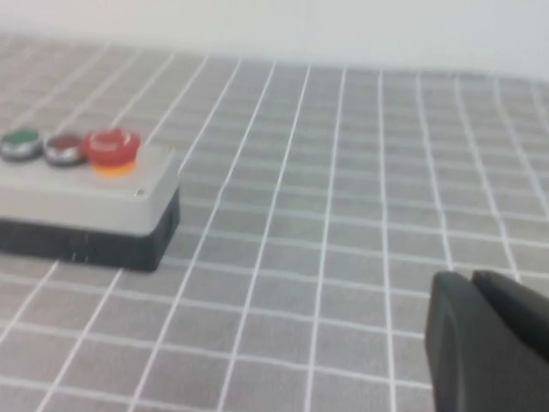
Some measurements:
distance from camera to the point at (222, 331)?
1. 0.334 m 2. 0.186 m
1
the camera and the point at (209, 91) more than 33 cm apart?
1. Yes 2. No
1
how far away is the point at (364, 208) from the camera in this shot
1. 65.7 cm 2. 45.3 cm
2
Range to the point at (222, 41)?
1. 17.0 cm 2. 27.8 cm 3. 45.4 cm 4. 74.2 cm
4
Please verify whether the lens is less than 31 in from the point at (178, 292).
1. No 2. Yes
2
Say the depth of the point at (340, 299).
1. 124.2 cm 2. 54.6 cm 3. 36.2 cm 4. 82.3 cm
3
